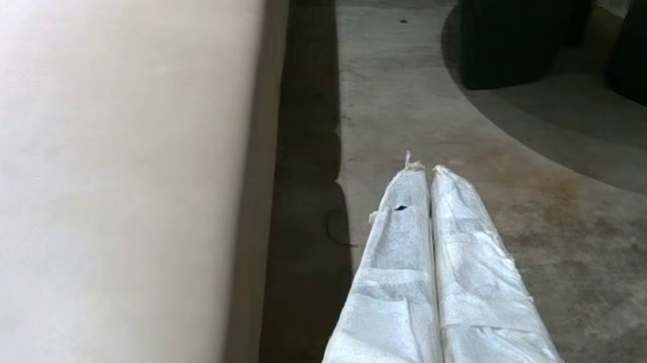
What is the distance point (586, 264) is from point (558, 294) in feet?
0.299

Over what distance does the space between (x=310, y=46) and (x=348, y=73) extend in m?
0.158

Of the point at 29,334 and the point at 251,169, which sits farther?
the point at 251,169

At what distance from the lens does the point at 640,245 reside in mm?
930

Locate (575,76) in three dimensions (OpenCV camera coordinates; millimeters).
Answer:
(629, -262, 1321)

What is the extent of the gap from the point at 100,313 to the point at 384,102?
0.984 meters

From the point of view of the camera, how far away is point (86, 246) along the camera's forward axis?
0.401 m

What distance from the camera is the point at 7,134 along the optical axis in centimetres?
49.0

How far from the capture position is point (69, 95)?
53.3cm

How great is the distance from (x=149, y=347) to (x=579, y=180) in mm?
950

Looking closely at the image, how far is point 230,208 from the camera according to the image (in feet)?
1.446

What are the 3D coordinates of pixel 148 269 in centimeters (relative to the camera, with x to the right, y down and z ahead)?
(-12.1, 6.2, 38.9)

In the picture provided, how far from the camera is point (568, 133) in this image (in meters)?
1.165

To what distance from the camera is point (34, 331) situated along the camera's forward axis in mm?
349

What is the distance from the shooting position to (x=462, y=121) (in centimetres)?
120.5

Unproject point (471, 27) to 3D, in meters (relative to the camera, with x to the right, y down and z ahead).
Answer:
(0.319, -0.332, 1.166)

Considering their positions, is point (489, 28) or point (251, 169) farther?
point (489, 28)

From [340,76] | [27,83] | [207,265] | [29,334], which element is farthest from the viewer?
[340,76]

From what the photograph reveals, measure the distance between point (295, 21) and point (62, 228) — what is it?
122.6 centimetres

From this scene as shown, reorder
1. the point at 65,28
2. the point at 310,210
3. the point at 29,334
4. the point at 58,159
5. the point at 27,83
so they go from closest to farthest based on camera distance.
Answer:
the point at 29,334, the point at 58,159, the point at 27,83, the point at 65,28, the point at 310,210

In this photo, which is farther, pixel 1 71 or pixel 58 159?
pixel 1 71

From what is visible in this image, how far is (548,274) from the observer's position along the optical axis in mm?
896

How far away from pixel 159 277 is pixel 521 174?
862 millimetres
